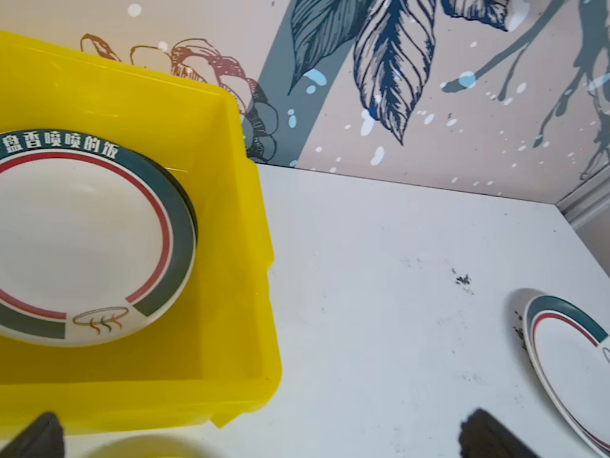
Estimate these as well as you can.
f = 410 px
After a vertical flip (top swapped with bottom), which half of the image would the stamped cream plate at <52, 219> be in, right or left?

Left.

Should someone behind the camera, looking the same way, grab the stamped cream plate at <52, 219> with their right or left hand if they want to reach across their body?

Right.

